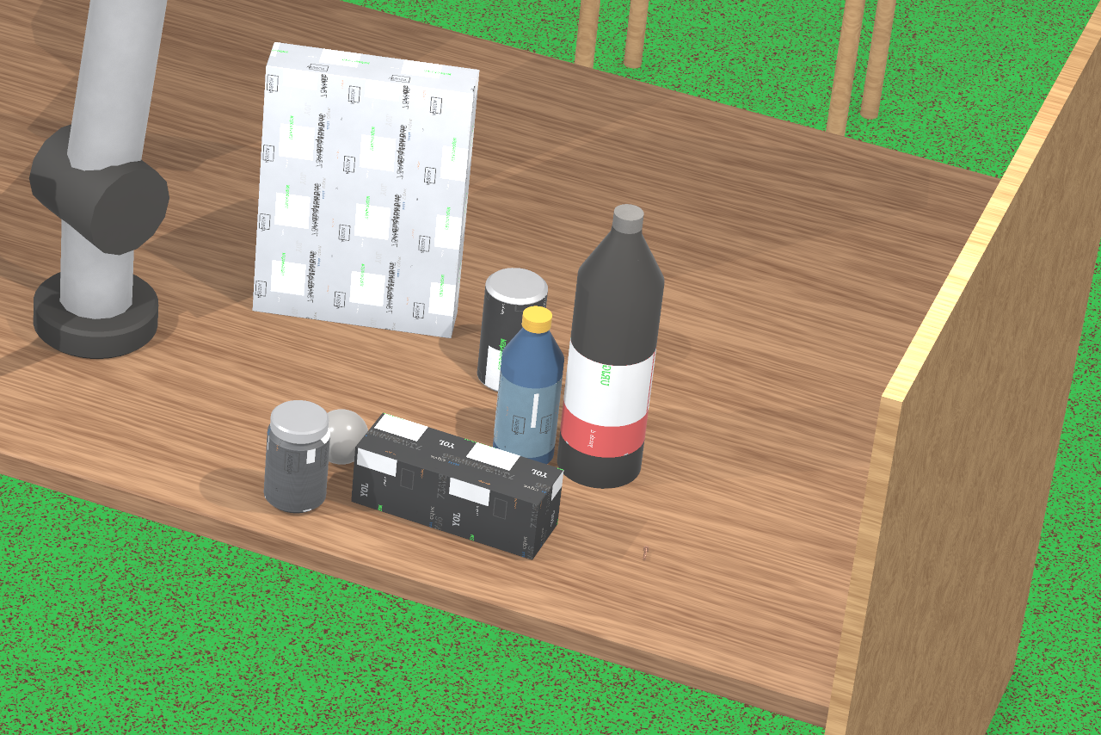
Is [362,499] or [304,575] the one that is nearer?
[362,499]

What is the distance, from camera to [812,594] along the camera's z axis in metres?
3.957

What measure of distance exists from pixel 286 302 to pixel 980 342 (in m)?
0.783

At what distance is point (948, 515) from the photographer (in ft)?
13.360

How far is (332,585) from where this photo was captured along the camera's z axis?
504.7 cm

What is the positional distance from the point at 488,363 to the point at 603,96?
634 millimetres

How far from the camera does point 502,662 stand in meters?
4.951

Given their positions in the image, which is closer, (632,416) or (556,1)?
(632,416)

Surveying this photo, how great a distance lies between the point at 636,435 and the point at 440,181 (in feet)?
1.151

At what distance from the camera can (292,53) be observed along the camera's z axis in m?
4.125

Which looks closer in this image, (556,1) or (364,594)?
(364,594)

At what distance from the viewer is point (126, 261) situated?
4155 mm

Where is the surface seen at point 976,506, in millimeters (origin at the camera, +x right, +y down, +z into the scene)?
(460, 150, 4261)

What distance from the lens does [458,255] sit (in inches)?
165.73

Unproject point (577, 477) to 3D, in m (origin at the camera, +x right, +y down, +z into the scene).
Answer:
(0.028, 0.113, 4.070)

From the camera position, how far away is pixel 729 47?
6253 mm

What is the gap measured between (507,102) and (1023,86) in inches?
69.03
